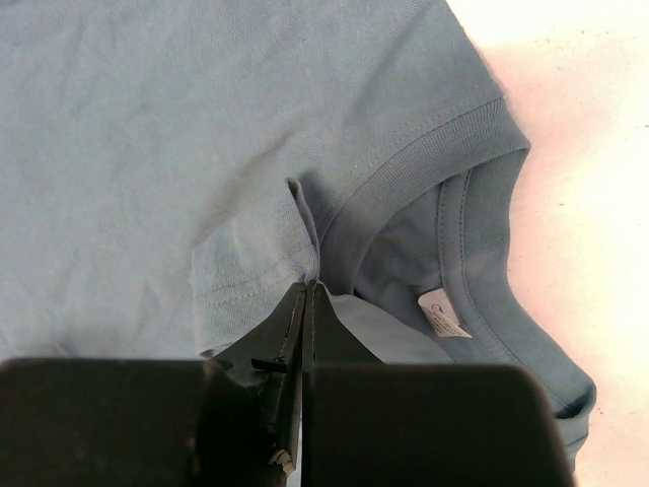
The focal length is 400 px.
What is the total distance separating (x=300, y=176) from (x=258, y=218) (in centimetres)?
2.8

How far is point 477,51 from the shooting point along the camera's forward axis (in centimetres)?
14.8

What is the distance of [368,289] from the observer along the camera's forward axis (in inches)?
7.73

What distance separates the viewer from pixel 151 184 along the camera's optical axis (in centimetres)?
19.4

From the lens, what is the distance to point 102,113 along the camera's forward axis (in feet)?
0.597

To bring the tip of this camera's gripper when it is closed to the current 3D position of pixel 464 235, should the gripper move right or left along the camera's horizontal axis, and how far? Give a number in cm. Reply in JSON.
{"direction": "right", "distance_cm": 6.7}

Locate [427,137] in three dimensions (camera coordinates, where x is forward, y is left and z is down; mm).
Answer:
(161, -42, -45)

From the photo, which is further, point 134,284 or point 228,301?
point 134,284

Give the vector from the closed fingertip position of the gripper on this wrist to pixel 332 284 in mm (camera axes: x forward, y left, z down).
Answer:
(46, -10, 1)

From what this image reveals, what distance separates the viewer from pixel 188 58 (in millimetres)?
165

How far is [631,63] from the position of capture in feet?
0.465

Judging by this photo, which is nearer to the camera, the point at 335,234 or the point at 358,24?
the point at 358,24

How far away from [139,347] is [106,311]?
0.097ft

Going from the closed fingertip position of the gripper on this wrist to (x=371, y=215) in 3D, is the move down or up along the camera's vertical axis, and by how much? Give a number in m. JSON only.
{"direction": "up", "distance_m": 0.032}

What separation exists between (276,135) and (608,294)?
6.63 inches

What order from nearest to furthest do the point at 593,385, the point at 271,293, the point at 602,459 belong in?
the point at 271,293 < the point at 593,385 < the point at 602,459

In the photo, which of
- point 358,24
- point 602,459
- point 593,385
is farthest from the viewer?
point 602,459

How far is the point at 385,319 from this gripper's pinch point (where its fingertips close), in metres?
0.050

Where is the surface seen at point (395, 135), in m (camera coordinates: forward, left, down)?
(0.163, -0.029, -0.047)

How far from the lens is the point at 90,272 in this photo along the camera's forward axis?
0.226m

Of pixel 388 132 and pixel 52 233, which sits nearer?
pixel 388 132

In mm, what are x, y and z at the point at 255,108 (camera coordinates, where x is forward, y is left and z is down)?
(170, 30, -61)

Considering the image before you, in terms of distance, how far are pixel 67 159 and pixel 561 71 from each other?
0.732ft

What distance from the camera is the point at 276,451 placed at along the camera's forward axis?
0.209 ft

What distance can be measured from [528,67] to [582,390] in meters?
0.163

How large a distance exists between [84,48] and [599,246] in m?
0.241

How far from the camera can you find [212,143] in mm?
180
